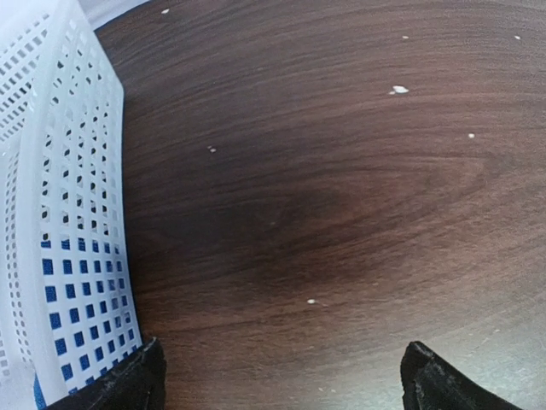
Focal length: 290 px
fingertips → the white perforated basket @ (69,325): 3.8 inches
